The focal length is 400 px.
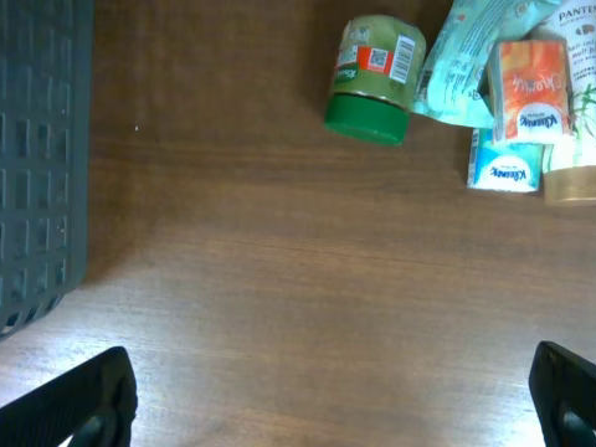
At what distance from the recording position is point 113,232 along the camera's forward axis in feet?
1.332

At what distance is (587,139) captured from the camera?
0.284 meters

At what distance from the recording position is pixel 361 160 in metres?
0.363

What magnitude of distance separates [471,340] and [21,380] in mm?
447

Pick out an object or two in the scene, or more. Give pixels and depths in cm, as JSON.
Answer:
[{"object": "tube", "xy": [580, 101], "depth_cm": 28.5}]

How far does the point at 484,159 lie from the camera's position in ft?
1.038

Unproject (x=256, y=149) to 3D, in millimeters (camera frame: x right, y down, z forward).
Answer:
(-38, -68, 378)

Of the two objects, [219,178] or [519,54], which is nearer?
[519,54]

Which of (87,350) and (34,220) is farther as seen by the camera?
(87,350)

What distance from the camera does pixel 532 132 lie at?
0.286m

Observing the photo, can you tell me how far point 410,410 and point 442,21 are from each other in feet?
1.170

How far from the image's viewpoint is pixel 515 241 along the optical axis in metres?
0.346

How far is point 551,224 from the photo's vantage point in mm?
339

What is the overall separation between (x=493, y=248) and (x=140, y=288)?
0.335 m

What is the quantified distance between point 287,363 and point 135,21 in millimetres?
351

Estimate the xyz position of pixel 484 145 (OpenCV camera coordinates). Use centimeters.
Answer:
(15.3, -6.4, 31.8)

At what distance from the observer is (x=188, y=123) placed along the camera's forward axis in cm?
38.7

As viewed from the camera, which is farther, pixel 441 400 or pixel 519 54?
pixel 441 400
